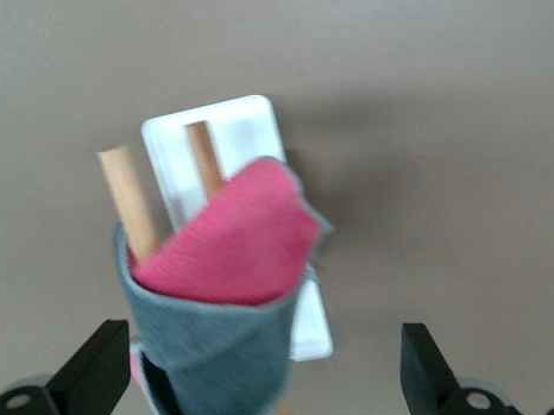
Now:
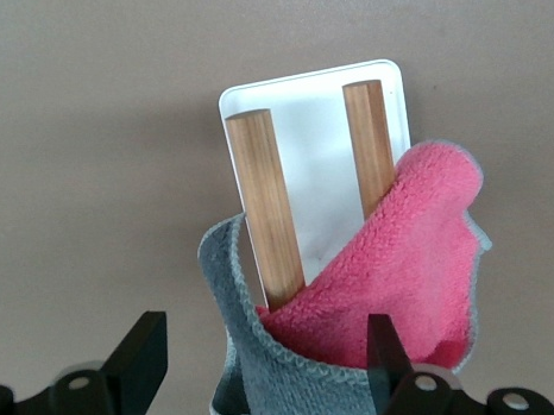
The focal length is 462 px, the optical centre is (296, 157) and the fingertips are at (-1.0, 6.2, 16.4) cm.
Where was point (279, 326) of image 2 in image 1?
[139, 276]
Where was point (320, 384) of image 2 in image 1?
[166, 311]
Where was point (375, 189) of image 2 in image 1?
[210, 191]
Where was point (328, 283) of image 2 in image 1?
[169, 250]
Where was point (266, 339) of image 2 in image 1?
[132, 284]
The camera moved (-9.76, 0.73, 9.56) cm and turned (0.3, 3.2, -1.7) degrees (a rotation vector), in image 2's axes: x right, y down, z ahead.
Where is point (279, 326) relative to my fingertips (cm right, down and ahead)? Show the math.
In image 1: (139, 276)
Lens distortion: small
Corrected for the turn = (139, 276) rotated by (-0.3, -3.2, 1.7) degrees = (106, 276)
Disparity in x = 106 − 279 = -173 px
Pixels from centre = 106 − 296 = -190 px
Depth = (focal length × move right − pixels from centre × move ahead) ÷ disparity = (462 × (-9.76) − (-190) × 9.56) ÷ (-173) = (-4509.12 − (-1816.4)) ÷ (-173) = -2692.72 ÷ (-173) = 15.6 cm
Right of the camera = (x − centre x) × depth ÷ focal length = (279 − 296) × 15.6 ÷ 462 = -0.6 cm
Down from the camera = (y − centre y) × depth ÷ focal length = (326 − 157) × 15.6 ÷ 462 = 5.7 cm
From the fingertips = (right, down, depth) − fingertips = (-0.6, 5.7, 15.6) − (-1.0, 6.2, 16.4) = (0.4, -0.5, -0.8) cm
Between the fingers? yes
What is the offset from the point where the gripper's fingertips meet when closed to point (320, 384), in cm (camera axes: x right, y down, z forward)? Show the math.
In image 1: (166, 311)
Lens distortion: small
Corrected for the turn = (166, 311) rotated by (-0.3, -3.2, 1.7) degrees = (133, 312)
Disparity in x = 133 − 320 = -187 px
Pixels from centre = 133 − 296 = -163 px
Depth = (focal length × move right − pixels from centre × move ahead) ÷ disparity = (462 × (-9.76) − (-163) × 9.56) ÷ (-187) = (-4509.12 − (-1558.28)) ÷ (-187) = -2950.84 ÷ (-187) = 15.8 cm
Right of the camera = (x − centre x) × depth ÷ focal length = (320 − 296) × 15.8 ÷ 462 = 0.8 cm
Down from the camera = (y − centre y) × depth ÷ focal length = (384 − 157) × 15.8 ÷ 462 = 7.8 cm
From the fingertips = (right, down, depth) − fingertips = (0.8, 7.8, 15.8) − (-1.0, 6.2, 16.4) = (1.8, 1.6, -0.6) cm
Between the fingers? maybe
